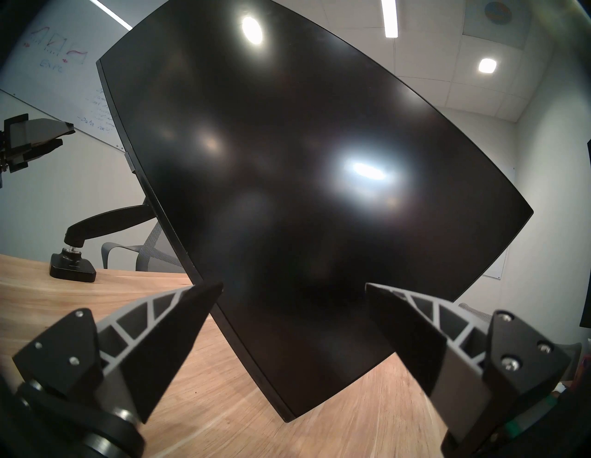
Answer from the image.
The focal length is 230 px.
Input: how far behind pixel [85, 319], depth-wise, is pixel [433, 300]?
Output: 1.0 inches, approximately.
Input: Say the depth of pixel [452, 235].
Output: I'd say 8.1 inches.
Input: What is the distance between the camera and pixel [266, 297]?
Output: Approximately 9.3 inches.
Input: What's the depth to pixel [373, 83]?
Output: I'd say 9.7 inches.
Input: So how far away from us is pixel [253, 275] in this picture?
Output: 9.6 inches from the camera.
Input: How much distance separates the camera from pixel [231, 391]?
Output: Maybe 10.5 inches.
